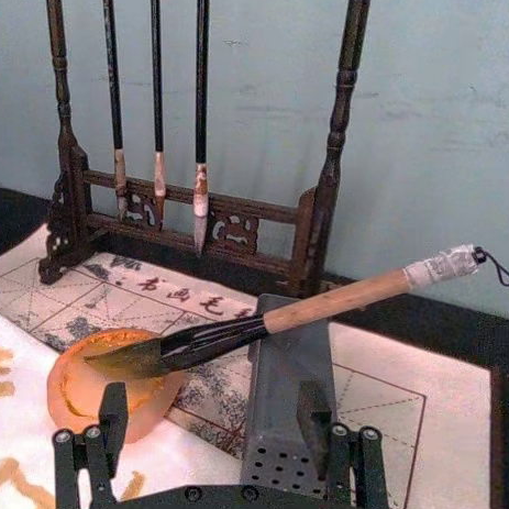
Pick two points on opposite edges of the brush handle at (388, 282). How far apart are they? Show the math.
Real size: about 11.1 cm
Edge pixels: (264, 321), (475, 256)
Size in the image = sqrt((475 - 264)^2 + (321 - 256)^2) = 221 px
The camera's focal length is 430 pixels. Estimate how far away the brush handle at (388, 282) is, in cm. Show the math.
Depth = focal length * real size / size in the image = 430 * 11.1 / 221 = 21.6 cm
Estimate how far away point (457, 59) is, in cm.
33.7
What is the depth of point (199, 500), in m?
0.101
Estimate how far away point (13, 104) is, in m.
0.630
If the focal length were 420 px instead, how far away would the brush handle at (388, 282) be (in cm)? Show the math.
Depth = focal length * real size / size in the image = 420 * 11.1 / 221 = 21.1 cm
